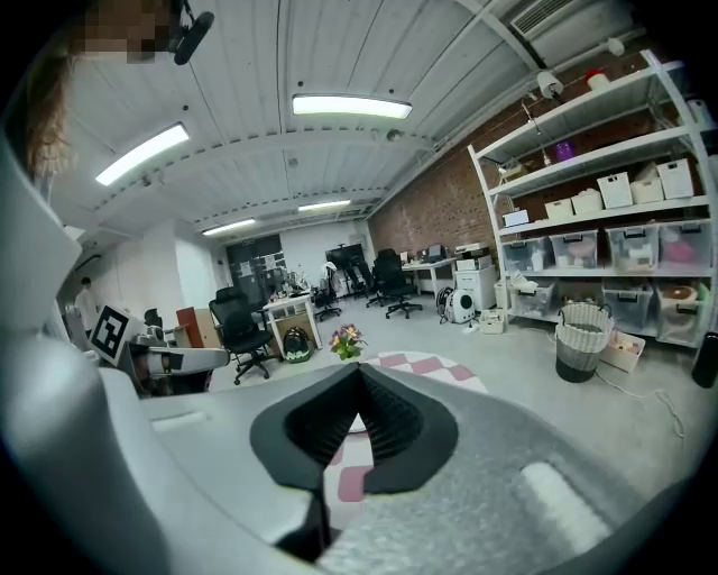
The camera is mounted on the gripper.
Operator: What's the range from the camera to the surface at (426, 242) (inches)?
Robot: 130.6 in
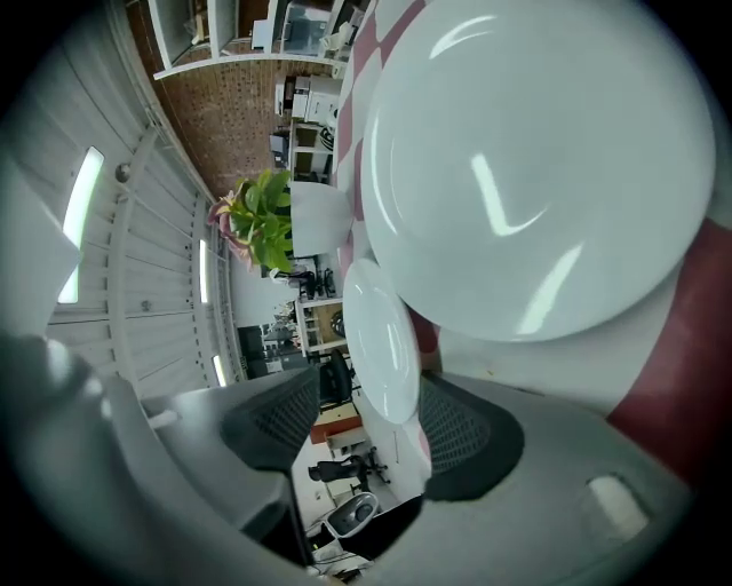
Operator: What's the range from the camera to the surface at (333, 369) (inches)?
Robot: 73.1 in
